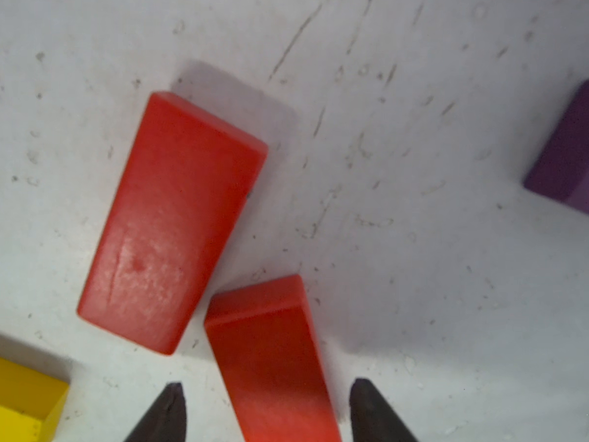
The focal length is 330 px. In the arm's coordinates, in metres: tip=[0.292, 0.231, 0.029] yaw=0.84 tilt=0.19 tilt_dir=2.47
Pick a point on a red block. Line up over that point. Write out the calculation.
Red block: pixel (266, 341)
Where the gripper would land: (267, 396)
Error right in the image ≈ 0.000 m
Error up in the image ≈ 0.018 m
Image right, in the arm's axes = (cos(yaw), sin(yaw)) = (cos(0.84), sin(0.84)) = (0.667, 0.745)
Image up, in the arm's axes = (-sin(yaw), cos(yaw)) = (-0.745, 0.667)
Move = error right × image right + error up × image up = 0.000 × (0.667, 0.745) + 0.018 × (-0.745, 0.667) = (-0.013, 0.012) m
Target = tip + move = (0.292, 0.231) + (-0.013, 0.012) = (0.279, 0.243) m
Distance to move = √((-0.013)² + 0.012²) = 0.018 m
Lined up before the move (within 0.02 m)? 0.018 < 0.02, so yes
